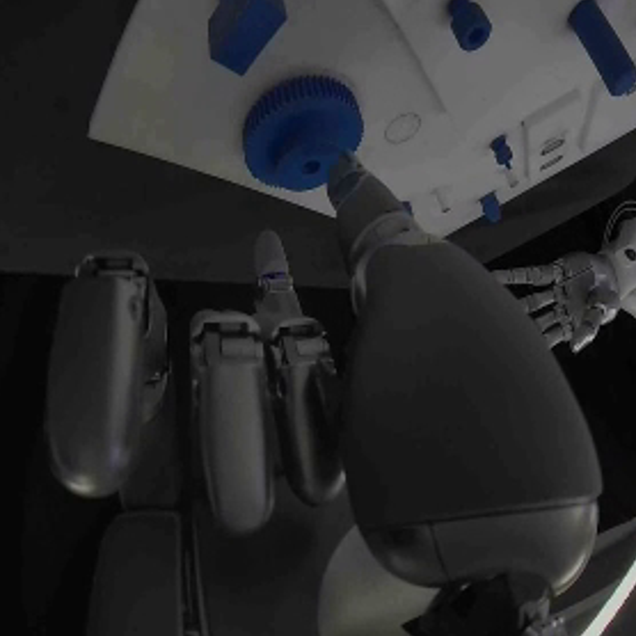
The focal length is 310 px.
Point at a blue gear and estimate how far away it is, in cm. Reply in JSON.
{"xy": [293, 136], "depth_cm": 13.2}
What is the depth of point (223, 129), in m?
0.13
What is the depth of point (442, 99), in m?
0.14
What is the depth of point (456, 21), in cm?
9.3
